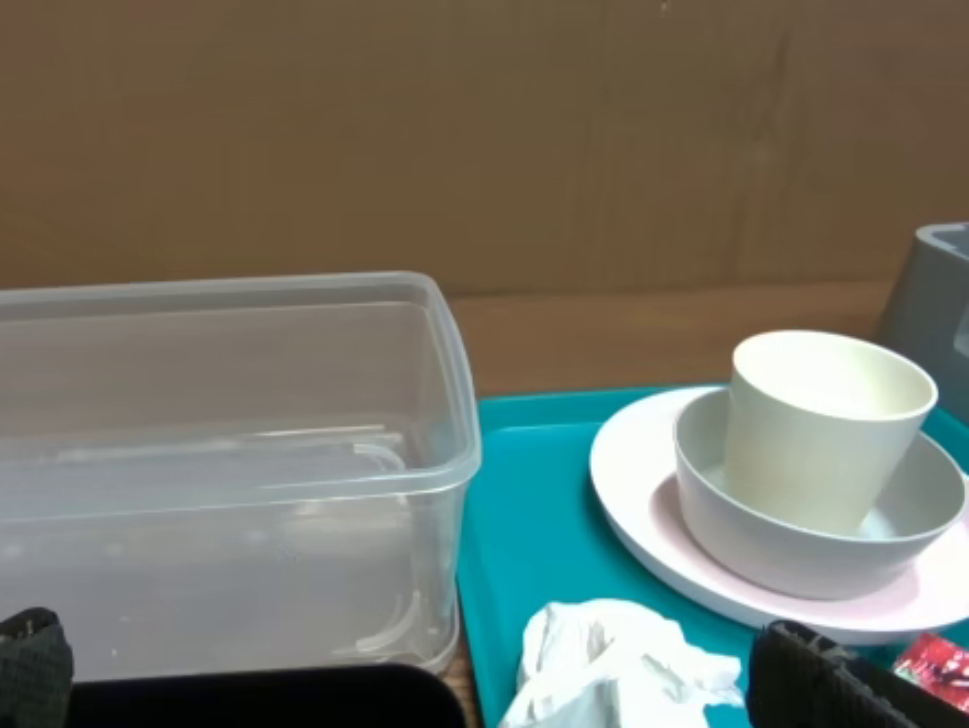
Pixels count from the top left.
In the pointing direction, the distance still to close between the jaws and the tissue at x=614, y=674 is 9.6 centimeters.
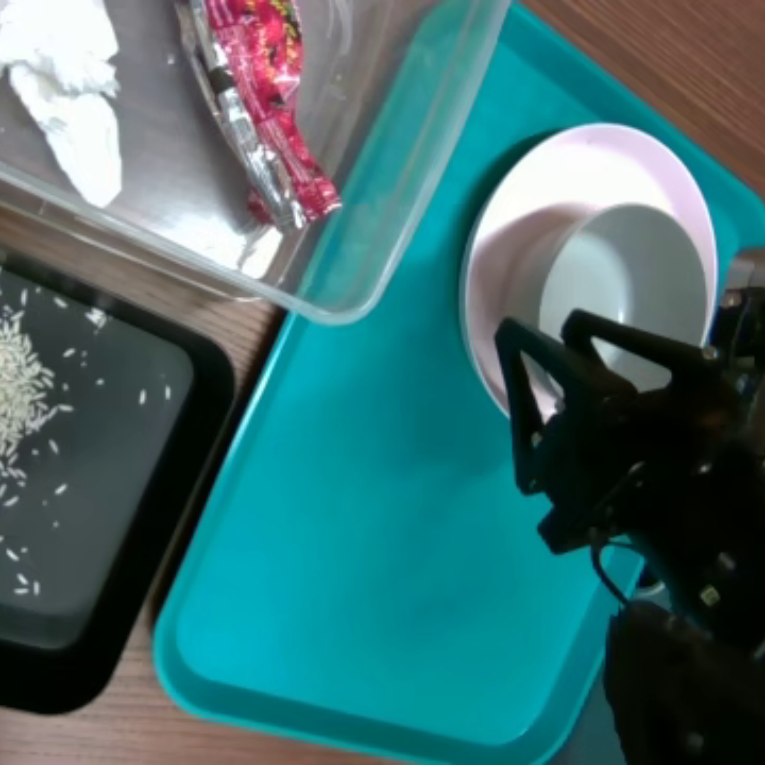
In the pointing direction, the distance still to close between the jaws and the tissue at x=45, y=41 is 21.4 centimeters.
